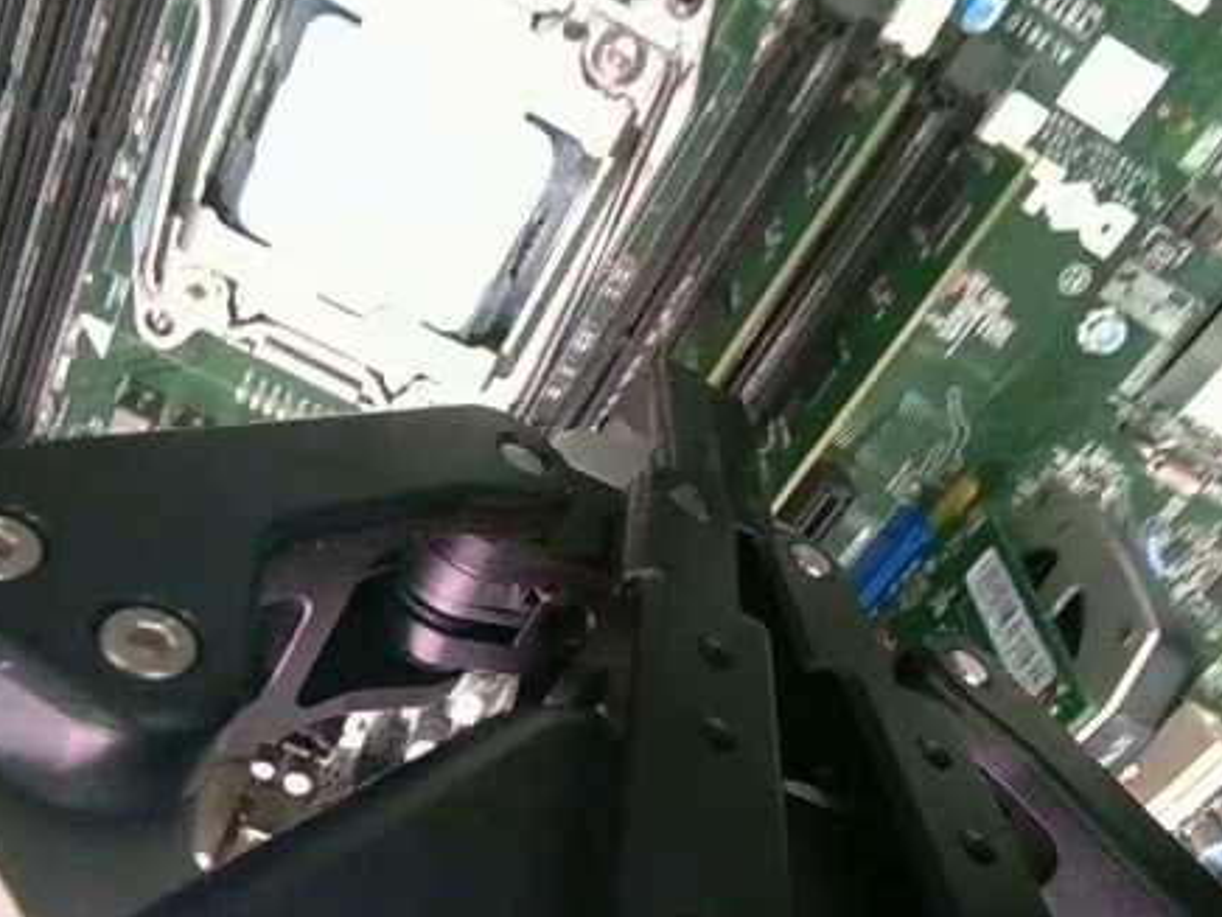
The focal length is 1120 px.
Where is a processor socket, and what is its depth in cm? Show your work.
Position in the image: (449, 116)
Opposite edges: (223, 85), (637, 208)
Size in pixels = sqrt((637 - 223)^2 + (208 - 85)^2) = 432 px
Real size ≈ 7.0 cm
Distance from the camera = focal length * real size / size in pixels = 1120 * 7.0 / 432 = 18.1 cm
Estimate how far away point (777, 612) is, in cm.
12.2
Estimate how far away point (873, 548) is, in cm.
21.9
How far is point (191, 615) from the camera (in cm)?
7.6
